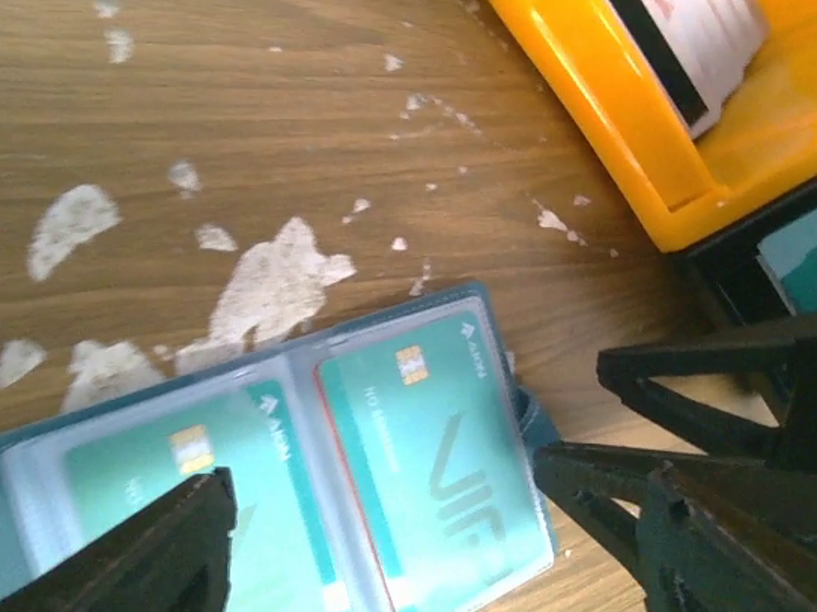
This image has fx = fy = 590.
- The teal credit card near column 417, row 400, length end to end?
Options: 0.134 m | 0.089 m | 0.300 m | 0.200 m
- 0.089 m
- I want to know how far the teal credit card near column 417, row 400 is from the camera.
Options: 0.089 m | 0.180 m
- 0.180 m
